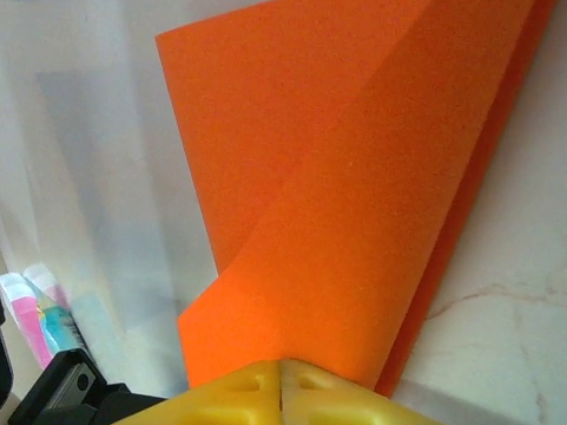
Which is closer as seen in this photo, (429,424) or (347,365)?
(429,424)

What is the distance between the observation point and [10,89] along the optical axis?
27.7cm

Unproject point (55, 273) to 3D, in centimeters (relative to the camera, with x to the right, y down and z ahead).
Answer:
(-17.1, 4.6, 34.2)

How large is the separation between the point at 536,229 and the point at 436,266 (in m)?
0.017

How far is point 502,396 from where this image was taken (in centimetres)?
7.5

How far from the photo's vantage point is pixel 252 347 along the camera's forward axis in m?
0.107

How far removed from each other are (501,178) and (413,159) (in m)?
0.012

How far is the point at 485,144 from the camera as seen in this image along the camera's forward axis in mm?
64

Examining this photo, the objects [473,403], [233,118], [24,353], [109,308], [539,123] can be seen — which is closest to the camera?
[539,123]

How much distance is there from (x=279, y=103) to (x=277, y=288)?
0.038m

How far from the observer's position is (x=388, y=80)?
0.069 meters

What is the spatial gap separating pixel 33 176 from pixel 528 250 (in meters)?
0.310

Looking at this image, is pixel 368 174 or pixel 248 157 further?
pixel 248 157

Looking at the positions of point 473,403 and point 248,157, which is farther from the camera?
point 248,157

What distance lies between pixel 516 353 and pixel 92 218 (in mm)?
201

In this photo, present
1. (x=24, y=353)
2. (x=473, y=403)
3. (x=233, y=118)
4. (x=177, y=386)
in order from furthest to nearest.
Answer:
1. (x=24, y=353)
2. (x=177, y=386)
3. (x=233, y=118)
4. (x=473, y=403)

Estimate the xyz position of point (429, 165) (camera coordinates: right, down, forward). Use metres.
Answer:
(0.021, -0.007, 0.069)

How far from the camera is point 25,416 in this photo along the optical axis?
5.98 inches

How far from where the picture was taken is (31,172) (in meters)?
0.303

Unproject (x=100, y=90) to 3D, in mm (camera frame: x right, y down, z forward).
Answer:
(-66, -44, 166)

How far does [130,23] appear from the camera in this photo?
0.134 m

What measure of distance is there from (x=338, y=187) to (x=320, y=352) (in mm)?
36

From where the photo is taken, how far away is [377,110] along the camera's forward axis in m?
0.071
